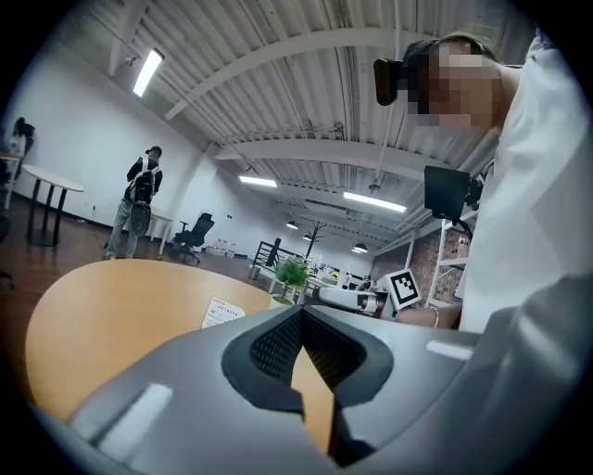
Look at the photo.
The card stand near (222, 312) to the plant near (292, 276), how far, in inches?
12.1 in
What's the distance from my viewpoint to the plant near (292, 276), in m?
0.581 m
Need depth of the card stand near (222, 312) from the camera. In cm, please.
34.9 cm
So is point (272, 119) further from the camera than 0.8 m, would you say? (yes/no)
Yes
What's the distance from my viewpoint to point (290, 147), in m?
2.380 m
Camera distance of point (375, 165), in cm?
187.5 cm
